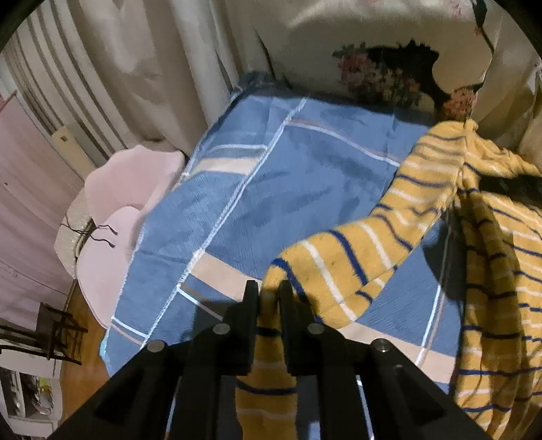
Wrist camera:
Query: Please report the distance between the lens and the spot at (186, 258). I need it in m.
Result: approx. 0.195m
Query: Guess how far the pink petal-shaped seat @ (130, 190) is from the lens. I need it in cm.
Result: approx. 67.3cm
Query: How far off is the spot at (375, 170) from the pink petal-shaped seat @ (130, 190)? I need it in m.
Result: approx. 0.788m
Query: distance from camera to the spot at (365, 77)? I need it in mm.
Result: approx. 228mm
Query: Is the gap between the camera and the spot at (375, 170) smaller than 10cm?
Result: nope
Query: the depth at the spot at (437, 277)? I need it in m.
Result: approx. 0.149m
